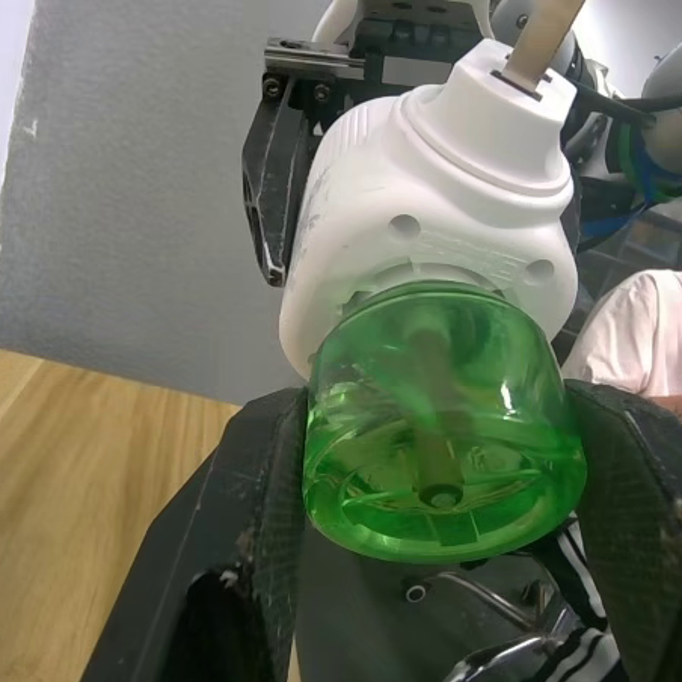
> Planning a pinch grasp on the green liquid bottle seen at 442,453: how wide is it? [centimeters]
Around 3.8 centimetres
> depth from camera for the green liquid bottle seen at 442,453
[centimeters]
Around 8.1 centimetres
